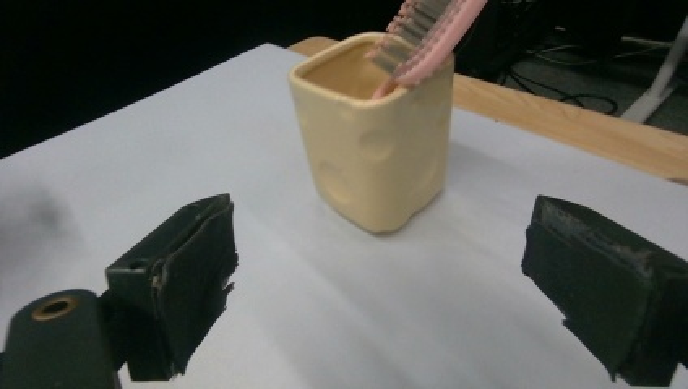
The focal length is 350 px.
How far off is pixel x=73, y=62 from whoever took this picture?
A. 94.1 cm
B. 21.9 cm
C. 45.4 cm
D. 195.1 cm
A
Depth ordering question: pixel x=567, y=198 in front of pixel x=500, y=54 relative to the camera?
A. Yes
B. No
A
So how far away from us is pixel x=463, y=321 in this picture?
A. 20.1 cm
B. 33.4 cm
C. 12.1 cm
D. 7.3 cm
A
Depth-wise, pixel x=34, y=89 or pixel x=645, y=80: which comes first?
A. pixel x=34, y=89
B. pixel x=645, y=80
A
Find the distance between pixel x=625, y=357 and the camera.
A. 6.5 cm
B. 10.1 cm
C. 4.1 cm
A
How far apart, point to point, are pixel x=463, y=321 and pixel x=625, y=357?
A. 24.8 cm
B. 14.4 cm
B
